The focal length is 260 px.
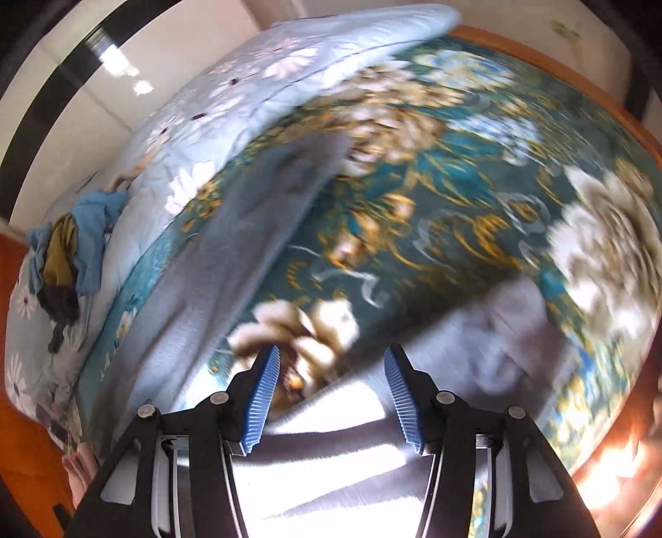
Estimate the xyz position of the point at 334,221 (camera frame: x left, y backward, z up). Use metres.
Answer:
(-0.005, -0.261, 0.066)

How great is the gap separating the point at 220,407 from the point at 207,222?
0.334 metres

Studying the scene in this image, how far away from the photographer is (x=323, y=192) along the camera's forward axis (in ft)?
0.915

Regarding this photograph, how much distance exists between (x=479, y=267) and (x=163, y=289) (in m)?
0.414

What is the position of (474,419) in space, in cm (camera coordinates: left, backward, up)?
(-4.6, -6.3, -4.3)

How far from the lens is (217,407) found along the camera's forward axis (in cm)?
7.2

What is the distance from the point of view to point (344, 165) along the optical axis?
0.282 meters

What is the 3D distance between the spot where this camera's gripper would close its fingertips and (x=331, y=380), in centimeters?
9.4

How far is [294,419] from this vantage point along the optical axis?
208 millimetres

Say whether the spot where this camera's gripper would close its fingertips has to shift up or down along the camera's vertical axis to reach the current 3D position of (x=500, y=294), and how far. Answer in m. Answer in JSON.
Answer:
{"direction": "up", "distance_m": 0.029}

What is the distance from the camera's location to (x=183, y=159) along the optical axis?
14.18 inches

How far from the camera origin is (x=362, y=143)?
28.6 cm

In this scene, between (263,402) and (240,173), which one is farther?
(240,173)

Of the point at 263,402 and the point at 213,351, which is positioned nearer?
the point at 263,402

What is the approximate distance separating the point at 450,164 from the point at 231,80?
659 millimetres

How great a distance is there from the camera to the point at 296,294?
249 mm

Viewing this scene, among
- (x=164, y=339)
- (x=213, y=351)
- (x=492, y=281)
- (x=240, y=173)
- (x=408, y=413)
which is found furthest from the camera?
(x=240, y=173)

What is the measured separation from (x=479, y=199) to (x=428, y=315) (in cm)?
13.2

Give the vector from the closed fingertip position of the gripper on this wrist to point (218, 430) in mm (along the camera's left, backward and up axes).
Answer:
(34, 68, -6)

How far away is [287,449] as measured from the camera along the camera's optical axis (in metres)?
0.200

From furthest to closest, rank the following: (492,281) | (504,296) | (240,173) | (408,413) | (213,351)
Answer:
(240,173) > (213,351) > (492,281) > (504,296) > (408,413)

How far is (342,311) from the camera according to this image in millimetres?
229

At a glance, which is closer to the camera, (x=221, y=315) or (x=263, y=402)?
(x=263, y=402)

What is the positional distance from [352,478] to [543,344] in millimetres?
195

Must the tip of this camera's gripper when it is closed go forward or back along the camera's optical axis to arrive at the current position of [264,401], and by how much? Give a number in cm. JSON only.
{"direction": "back", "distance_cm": 4.0}

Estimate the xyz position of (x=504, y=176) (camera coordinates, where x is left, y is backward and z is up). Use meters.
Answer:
(-0.191, -0.213, 0.119)

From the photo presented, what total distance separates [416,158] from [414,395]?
0.858ft
